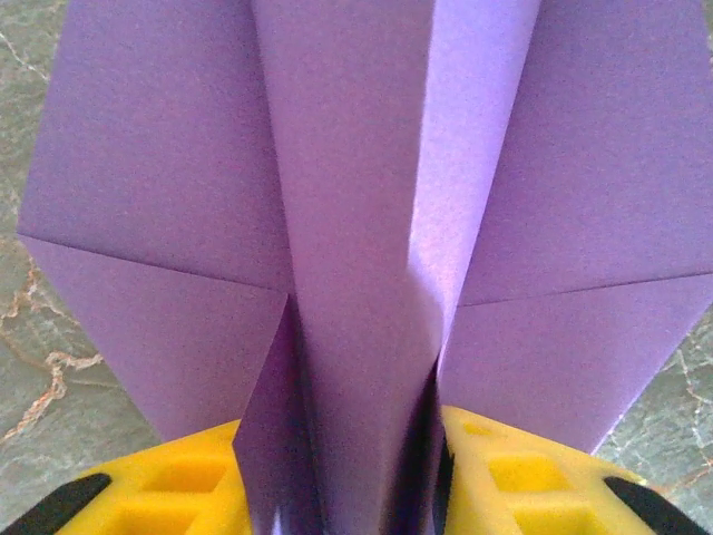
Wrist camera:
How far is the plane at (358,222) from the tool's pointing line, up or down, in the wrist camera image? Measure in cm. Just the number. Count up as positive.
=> 4.7
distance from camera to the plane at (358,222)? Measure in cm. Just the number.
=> 7.3
